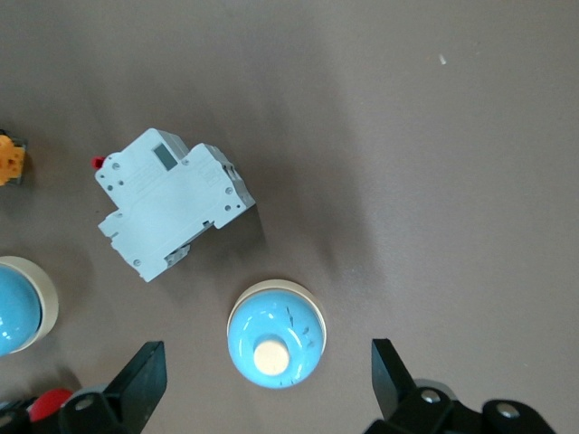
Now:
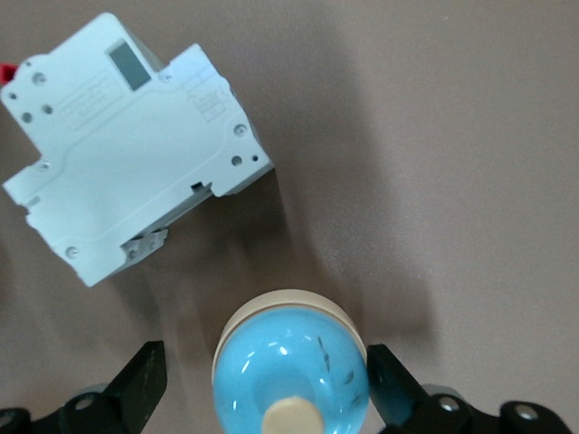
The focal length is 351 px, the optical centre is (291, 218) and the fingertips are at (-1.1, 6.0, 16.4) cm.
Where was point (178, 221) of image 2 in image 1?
[196, 240]
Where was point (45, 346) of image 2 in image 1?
[117, 320]
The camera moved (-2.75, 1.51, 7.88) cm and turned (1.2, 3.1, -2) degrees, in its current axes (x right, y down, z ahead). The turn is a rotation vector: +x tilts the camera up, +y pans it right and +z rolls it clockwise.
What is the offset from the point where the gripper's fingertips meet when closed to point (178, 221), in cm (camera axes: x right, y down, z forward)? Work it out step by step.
Same point in image 1: (196, 240)
Lens distortion: small
With the camera's turn undone = (196, 240) rotated by (-1.2, -3.1, 2) degrees = (174, 244)
Parallax in y = 244 − 221 = 23 px
Pixels from centre = 244 − 218 = 26 px
Depth = (focal length × move down − pixels from centre × move ahead) ÷ parallax = (351 × 1.51 − 26 × 7.88) ÷ 23 = (530.01 − 204.88) ÷ 23 = 325.13 ÷ 23 = 14.1 cm
Right of the camera = (x − centre x) × depth ÷ focal length = (178 − 291) × 14.1 ÷ 351 = -4.5 cm
Down from the camera = (y − centre y) × depth ÷ focal length = (221 − 218) × 14.1 ÷ 351 = 0.1 cm
Offset = (right, down, depth) − fingertips = (-4.5, 0.1, 14.1) − (-1.1, 6.0, 16.4) = (-3.4, -5.9, -2.3) cm
If I closed now, would that point be between the fingertips? no
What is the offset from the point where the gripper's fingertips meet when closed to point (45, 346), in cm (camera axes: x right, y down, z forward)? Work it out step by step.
Same point in image 1: (117, 320)
Lens distortion: small
With the camera's turn undone = (117, 320) rotated by (-1.2, -3.1, 2) degrees = (88, 324)
Parallax in x = 88 − 45 = 43 px
Pixels from centre = 88 − 291 = -203 px
Depth = (focal length × move right − pixels from centre × move ahead) ÷ parallax = (351 × (-2.75) − (-203) × 7.88) ÷ 43 = (-965.25 − (-1599.64)) ÷ 43 = 634.39 ÷ 43 = 14.8 cm
Right of the camera ≈ -10.5 cm
Down from the camera ≈ 5.5 cm
Offset = (right, down, depth) − fingertips = (-10.5, 5.5, 14.8) − (-1.1, 6.0, 16.4) = (-9.4, -0.5, -1.6) cm
If I closed now, would that point be between the fingertips? no
